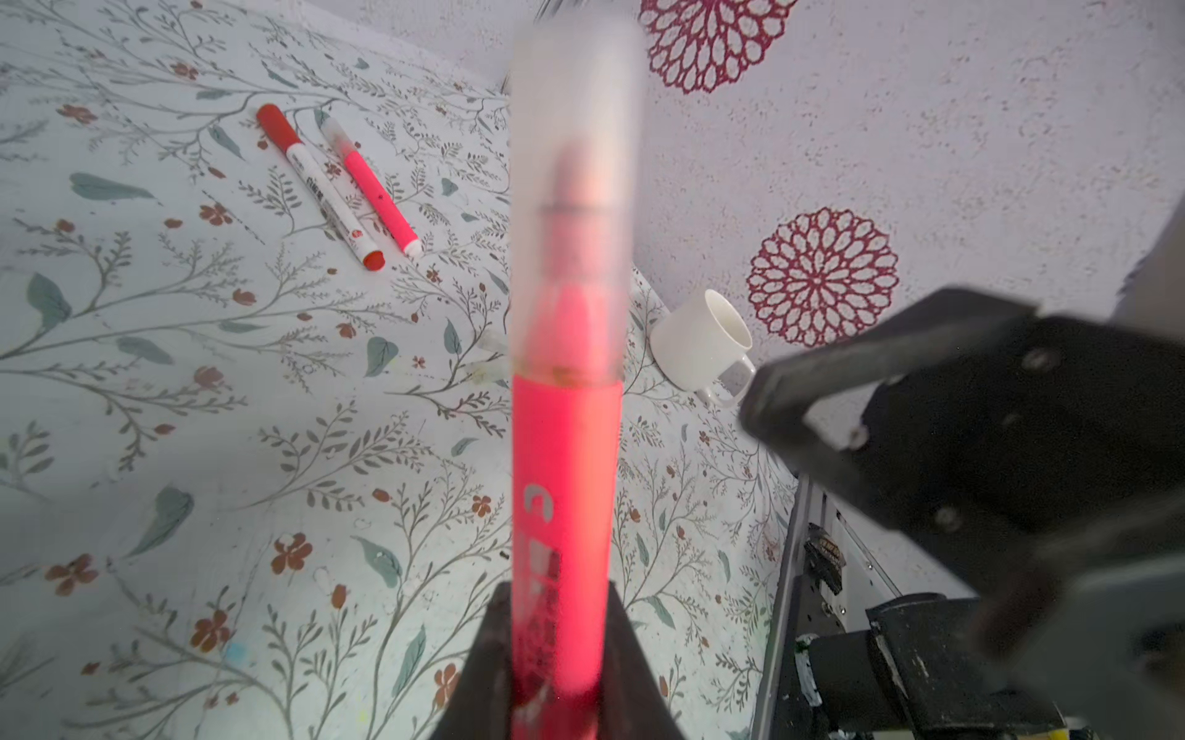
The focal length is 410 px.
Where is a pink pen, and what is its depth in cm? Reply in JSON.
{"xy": [335, 134], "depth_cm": 35.0}
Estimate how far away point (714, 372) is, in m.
0.489
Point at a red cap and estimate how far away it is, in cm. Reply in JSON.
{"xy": [269, 116], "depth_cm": 31.3}
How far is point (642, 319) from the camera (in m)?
0.548
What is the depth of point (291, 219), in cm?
29.1
